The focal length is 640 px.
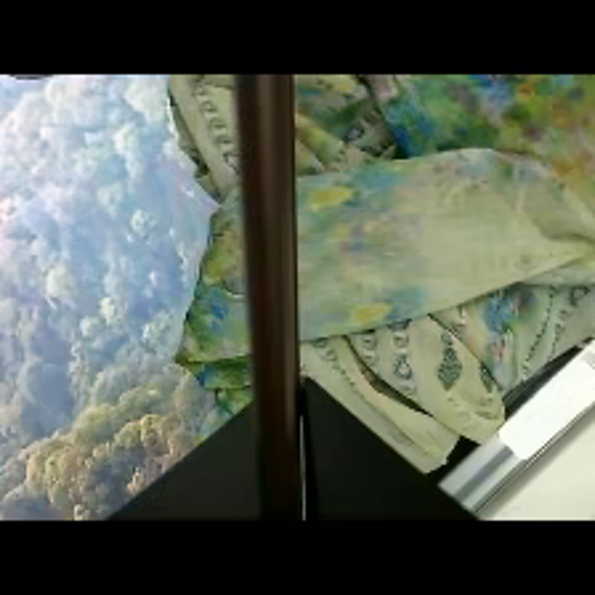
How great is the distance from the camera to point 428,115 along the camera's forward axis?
0.406 meters

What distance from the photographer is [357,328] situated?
393mm

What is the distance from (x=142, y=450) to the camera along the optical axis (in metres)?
0.440

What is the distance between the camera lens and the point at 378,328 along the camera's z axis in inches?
15.57

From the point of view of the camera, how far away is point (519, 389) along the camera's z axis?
1.488ft

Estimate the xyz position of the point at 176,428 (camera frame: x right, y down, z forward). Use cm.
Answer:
(-6.9, 8.3, 43.9)

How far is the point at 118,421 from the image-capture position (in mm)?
436

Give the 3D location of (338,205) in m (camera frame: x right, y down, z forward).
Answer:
(0.037, -0.062, 0.386)

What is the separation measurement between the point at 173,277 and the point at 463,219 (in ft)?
0.625

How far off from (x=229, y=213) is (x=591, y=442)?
0.306 meters

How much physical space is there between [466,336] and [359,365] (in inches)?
2.79

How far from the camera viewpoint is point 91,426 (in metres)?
0.436

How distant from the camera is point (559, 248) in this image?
405 mm

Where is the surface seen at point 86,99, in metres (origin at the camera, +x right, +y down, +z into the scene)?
(-0.122, -0.133, 0.406)

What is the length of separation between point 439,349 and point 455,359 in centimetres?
1.3

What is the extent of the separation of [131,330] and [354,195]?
172 millimetres

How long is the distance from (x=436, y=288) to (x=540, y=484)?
181 millimetres

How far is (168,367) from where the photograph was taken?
434mm
